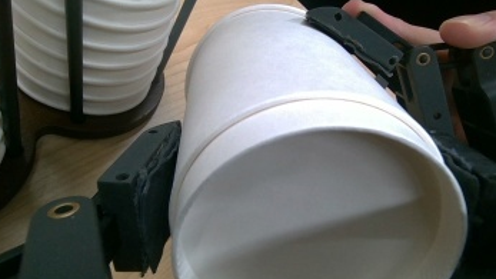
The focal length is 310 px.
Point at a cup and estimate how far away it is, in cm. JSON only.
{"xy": [318, 215], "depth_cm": 8.1}
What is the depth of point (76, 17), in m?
0.13
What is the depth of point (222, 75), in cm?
9.0
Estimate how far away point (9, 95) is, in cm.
13.0
